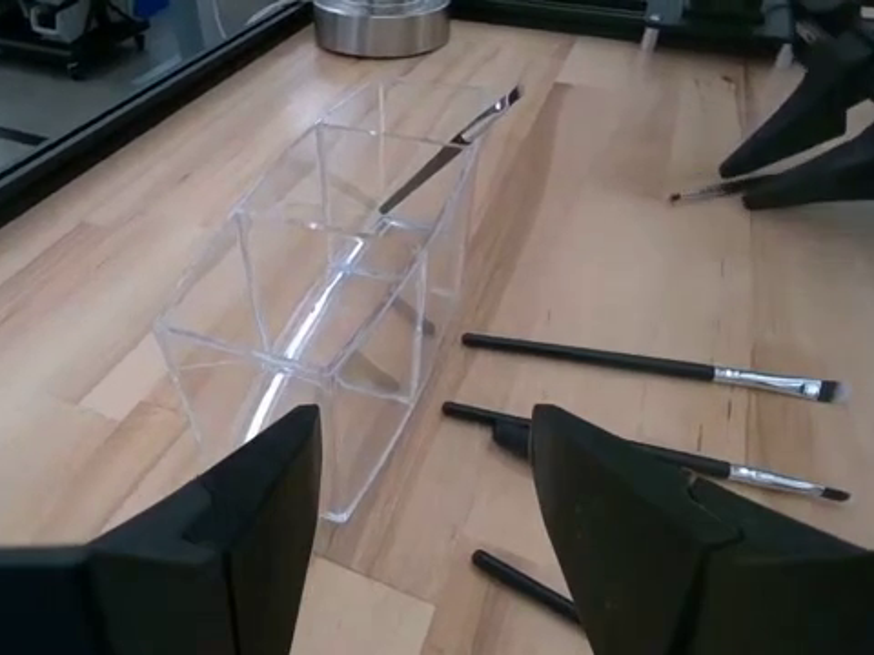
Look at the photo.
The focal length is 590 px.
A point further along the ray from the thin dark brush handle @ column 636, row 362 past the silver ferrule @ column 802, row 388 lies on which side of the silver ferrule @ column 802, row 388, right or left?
Right.
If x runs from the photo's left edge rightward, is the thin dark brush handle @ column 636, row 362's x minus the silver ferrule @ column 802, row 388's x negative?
Yes.
